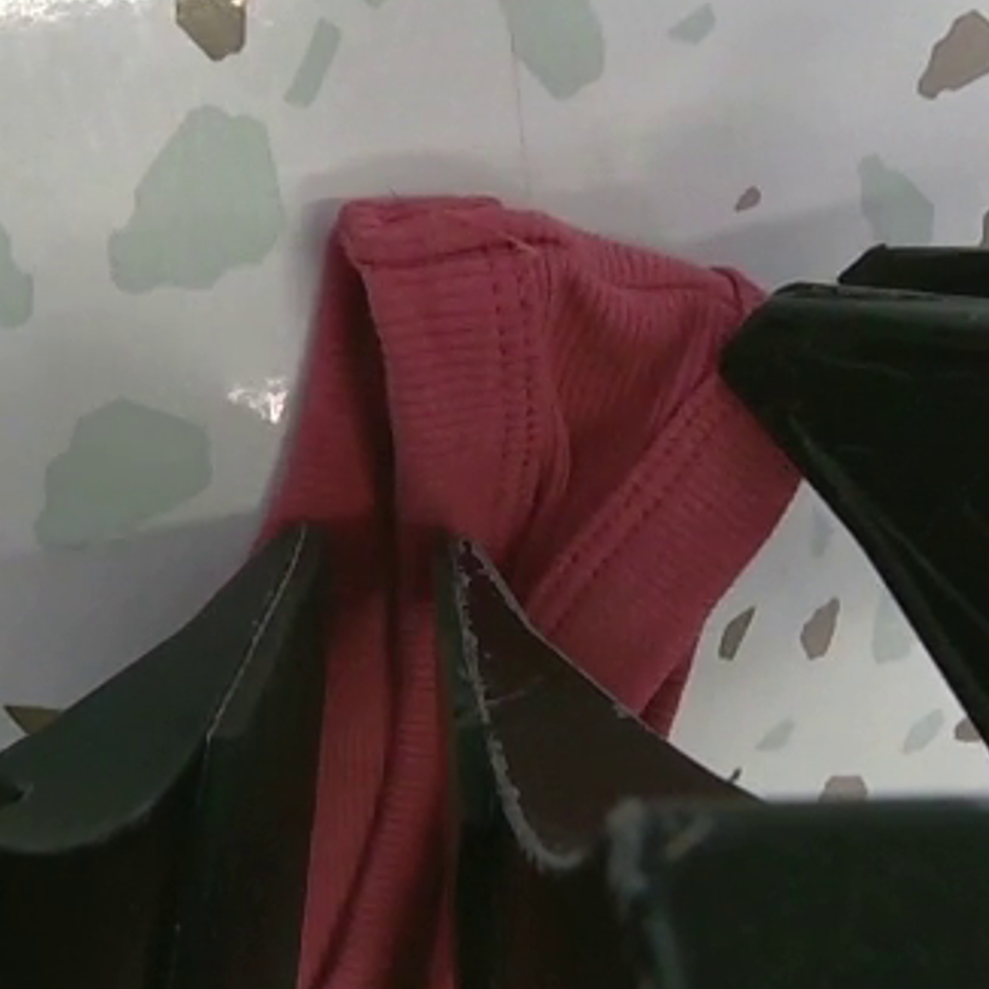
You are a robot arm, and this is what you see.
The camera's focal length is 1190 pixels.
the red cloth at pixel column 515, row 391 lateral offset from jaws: 1.7 cm to the right
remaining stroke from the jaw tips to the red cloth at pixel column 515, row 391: 1.5 cm
